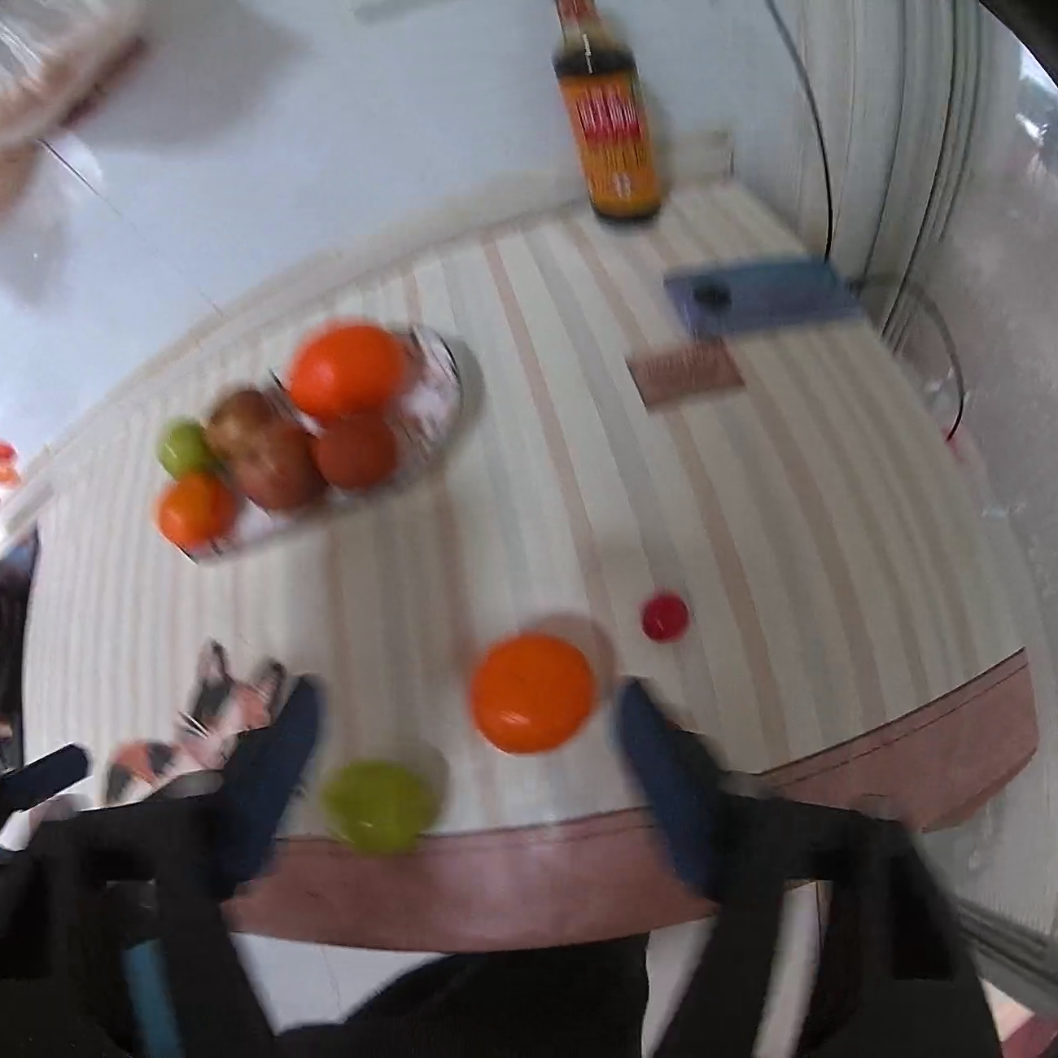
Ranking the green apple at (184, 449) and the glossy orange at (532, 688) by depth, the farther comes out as the green apple.
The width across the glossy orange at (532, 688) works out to 0.06 metres.
